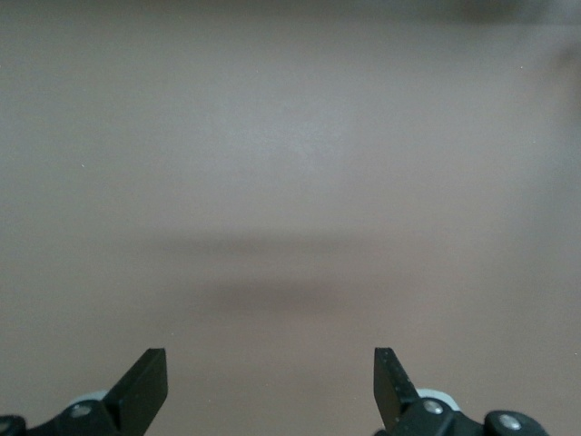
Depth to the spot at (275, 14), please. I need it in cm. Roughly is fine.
50 centimetres from the camera.
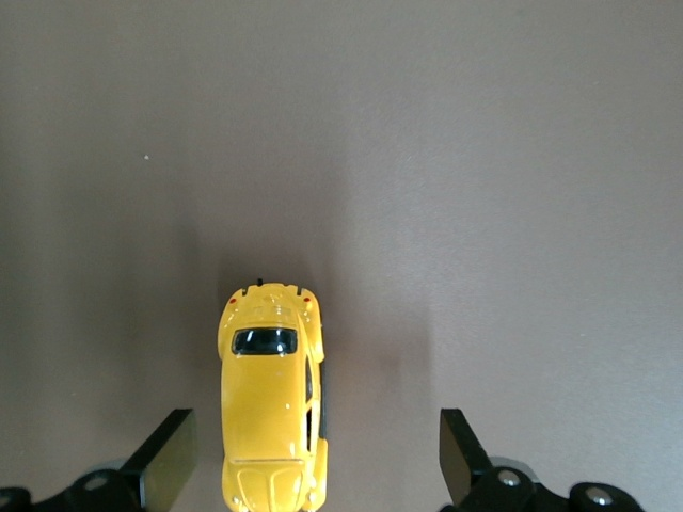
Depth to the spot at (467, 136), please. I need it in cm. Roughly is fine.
19 centimetres from the camera.
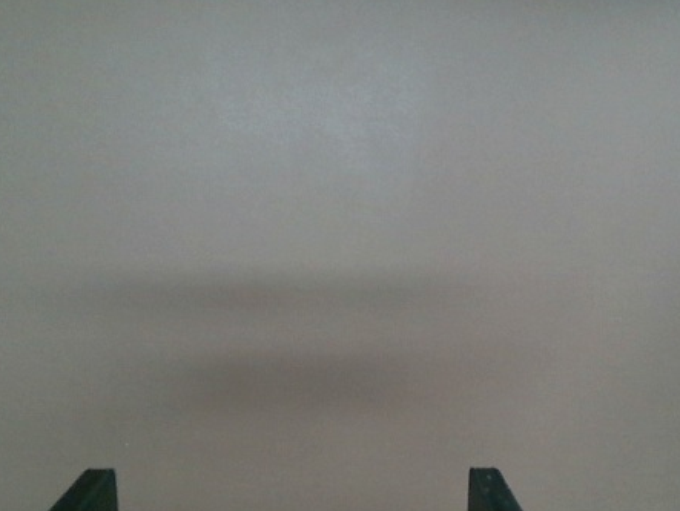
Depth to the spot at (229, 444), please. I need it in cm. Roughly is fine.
55 centimetres from the camera.
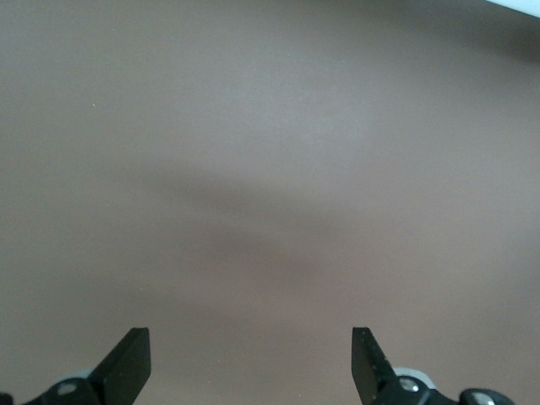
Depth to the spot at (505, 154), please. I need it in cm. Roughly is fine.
49 centimetres from the camera.
